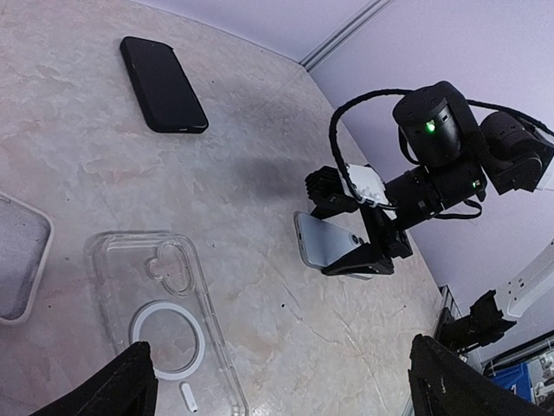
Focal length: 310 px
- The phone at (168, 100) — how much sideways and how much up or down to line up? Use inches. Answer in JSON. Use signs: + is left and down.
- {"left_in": 4.6, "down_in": -2.4}
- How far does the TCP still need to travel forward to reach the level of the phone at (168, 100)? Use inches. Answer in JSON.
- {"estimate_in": 10.0}
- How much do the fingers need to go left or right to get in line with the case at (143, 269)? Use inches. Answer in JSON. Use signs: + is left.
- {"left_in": 3.8}
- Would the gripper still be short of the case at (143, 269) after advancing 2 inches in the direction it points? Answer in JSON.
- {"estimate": true}
